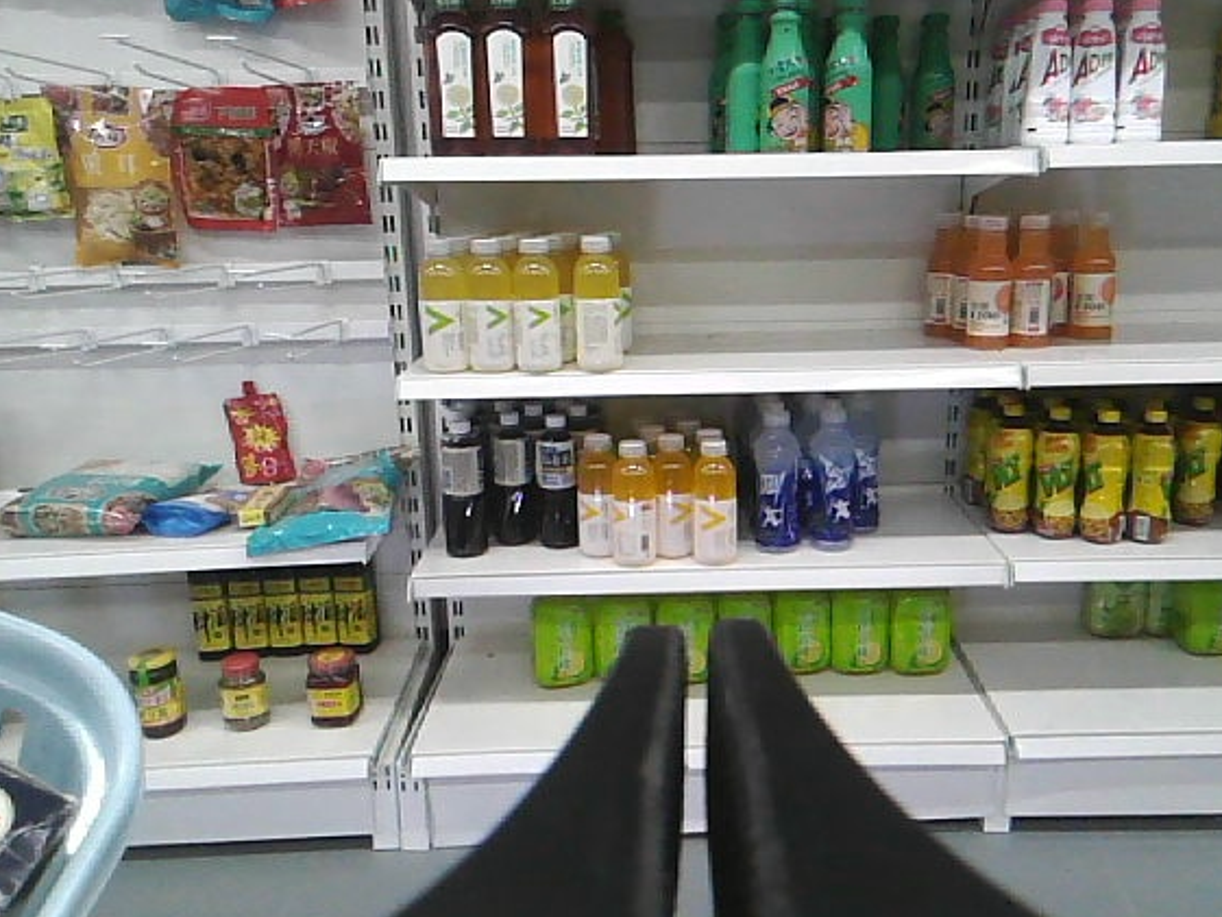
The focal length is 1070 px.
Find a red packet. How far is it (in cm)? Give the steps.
Location: (258, 419)
Edge pixels: (233, 438), (286, 427)
Apparent size = √((286 − 233)² + (438 − 427)²) = 54 px
True size ≈ 8.6 cm
Depth = focal length × true size ÷ apparent size = 1070 × 8.6 ÷ 54 = 170.4 cm
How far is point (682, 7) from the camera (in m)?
1.676
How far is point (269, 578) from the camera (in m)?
1.785
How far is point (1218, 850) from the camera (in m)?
1.604
